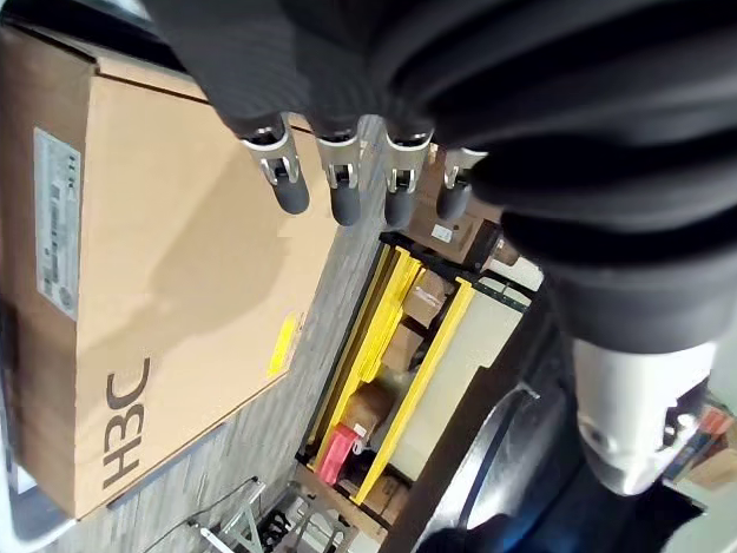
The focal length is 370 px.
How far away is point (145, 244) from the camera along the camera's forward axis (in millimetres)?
278

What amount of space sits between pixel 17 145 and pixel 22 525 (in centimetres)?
37.6

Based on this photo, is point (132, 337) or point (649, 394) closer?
point (649, 394)

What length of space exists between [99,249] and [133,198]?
40 millimetres

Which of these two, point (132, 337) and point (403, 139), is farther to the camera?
point (132, 337)

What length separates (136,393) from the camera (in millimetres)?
340

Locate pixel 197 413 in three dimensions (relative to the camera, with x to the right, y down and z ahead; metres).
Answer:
(-0.203, 0.164, 0.440)

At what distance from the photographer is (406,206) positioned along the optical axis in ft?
0.601

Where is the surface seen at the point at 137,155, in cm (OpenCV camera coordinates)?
(-14.6, -7.7, 24.5)

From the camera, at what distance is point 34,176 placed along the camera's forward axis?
0.236m

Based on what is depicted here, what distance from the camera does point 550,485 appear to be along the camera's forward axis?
0.247 m

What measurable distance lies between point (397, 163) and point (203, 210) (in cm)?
20.6

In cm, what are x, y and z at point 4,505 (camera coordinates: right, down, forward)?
(-34.1, 21.5, 34.0)

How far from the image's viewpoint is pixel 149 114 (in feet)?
0.786

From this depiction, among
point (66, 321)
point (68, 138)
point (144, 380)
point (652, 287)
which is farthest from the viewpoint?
point (144, 380)

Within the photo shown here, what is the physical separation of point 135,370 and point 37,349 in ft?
0.225

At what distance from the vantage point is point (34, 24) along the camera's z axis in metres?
0.215

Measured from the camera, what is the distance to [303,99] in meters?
0.084

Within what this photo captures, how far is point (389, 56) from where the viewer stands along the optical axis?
0.061 m

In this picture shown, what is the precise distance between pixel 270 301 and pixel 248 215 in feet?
0.451

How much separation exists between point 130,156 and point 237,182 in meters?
0.091

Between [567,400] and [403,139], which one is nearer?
[403,139]

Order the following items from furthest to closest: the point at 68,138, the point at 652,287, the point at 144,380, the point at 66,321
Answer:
the point at 144,380 → the point at 66,321 → the point at 68,138 → the point at 652,287
